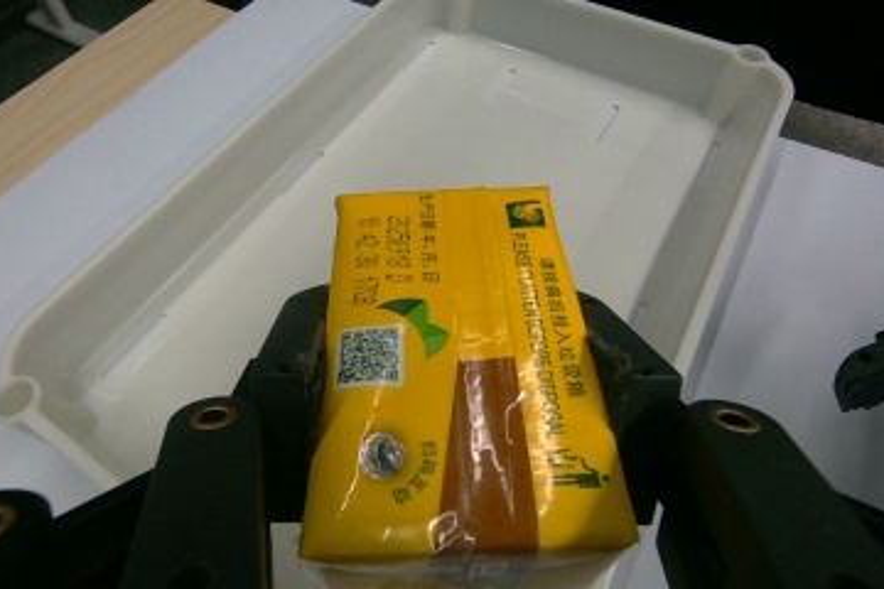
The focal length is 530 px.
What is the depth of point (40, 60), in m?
1.454
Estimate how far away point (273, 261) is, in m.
0.248
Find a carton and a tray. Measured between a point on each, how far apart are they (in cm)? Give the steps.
Carton: pixel (462, 393), depth ≈ 7.8 cm
Tray: pixel (669, 258), depth ≈ 23.6 cm
Difference in the image plane ≈ 11.7 cm
Depth difference = 23.6 - 7.8 = 15.8 cm
Total distance = √(difference in the image plane² + depth difference²) = √(11.7² + 15.8²) = 19.7 cm
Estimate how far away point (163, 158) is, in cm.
28.5
